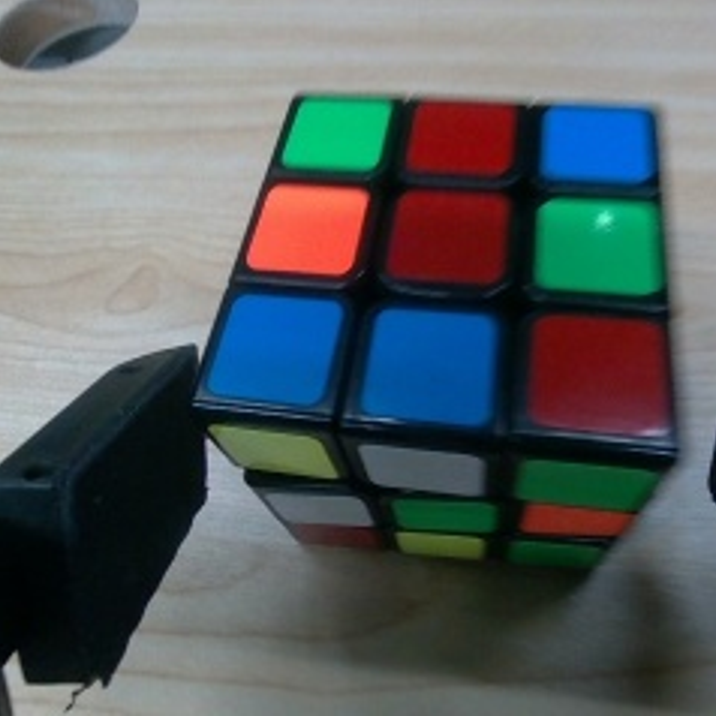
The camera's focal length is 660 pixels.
Q1. How wide do my fingers need to spread to hold the puzzle cube in centimeters? Just the number.
A1. 5.1

Q2. The puzzle cube: how long in centimeters? Just the number.
A2. 7.4

